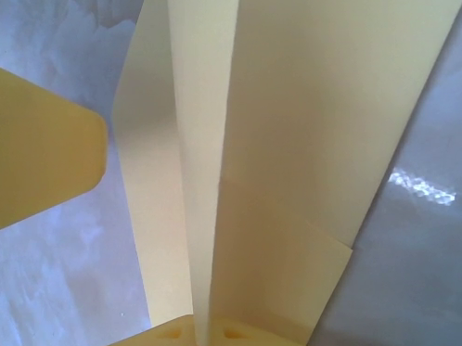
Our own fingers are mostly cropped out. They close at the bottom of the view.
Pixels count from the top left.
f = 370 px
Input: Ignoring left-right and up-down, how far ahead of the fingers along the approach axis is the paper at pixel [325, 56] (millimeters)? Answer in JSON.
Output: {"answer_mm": 21}
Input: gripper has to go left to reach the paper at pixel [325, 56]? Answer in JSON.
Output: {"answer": false}
